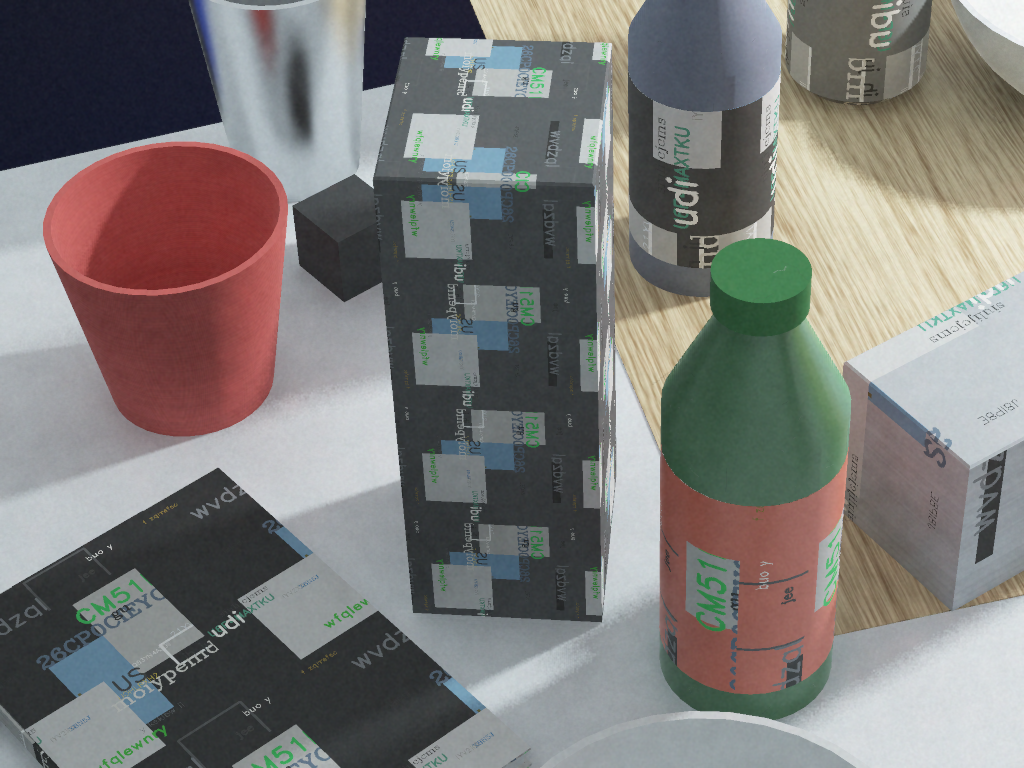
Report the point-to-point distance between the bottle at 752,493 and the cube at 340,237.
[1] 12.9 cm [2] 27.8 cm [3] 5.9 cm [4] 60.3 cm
[2]
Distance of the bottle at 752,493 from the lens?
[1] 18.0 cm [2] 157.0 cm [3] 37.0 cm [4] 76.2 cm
[4]
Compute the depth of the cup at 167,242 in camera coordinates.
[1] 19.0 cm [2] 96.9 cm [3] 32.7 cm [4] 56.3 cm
[2]
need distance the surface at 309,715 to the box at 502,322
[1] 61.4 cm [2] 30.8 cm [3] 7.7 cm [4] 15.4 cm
[4]
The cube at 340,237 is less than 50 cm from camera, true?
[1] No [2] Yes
[1]
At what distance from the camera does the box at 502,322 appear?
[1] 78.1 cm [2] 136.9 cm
[1]
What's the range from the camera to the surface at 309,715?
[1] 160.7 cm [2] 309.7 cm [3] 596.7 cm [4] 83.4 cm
[4]
